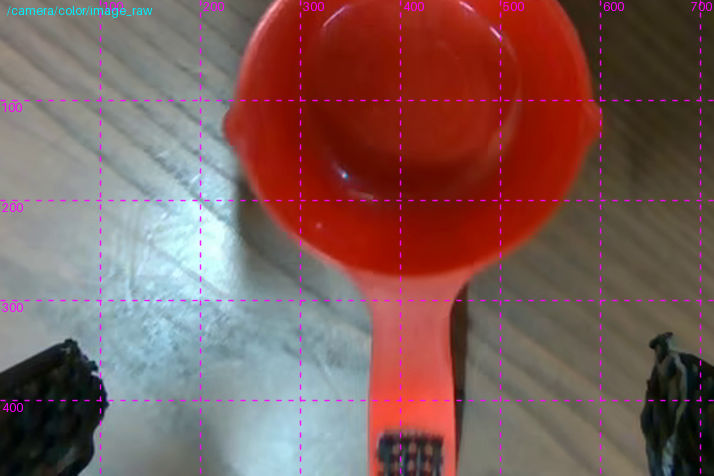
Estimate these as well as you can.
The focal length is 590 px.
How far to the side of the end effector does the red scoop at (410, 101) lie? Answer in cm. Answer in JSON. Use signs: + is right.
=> {"right_cm": 0.8}
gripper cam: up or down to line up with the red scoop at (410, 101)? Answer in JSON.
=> {"estimate": "up"}
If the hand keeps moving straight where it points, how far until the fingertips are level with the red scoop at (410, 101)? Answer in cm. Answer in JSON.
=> {"estimate_cm": 5.5}
